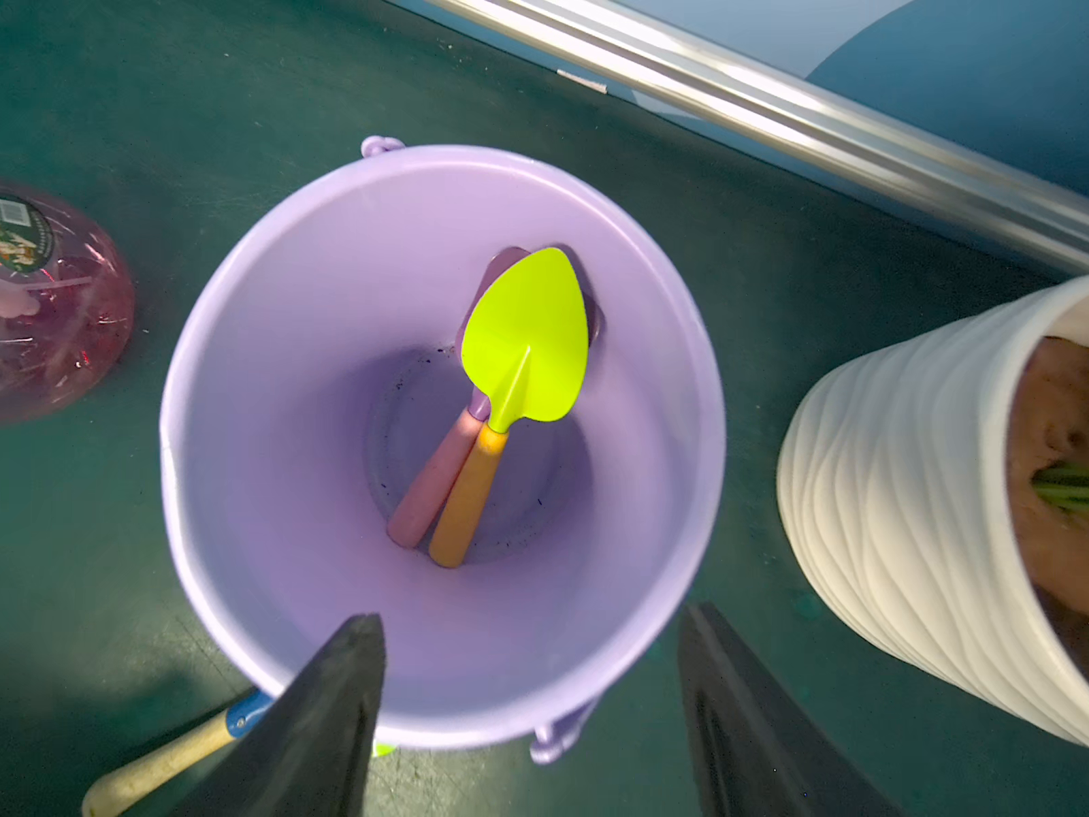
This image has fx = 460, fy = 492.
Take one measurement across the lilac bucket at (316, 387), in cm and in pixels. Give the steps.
Physical size ≈ 21.0 cm
Opposite edges: (184, 329), (701, 558)
Size in the image = √((701 − 184)² + (558 − 329)²) = 565 px
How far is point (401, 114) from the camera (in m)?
0.402
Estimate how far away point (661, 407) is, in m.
0.212
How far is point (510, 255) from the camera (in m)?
0.237
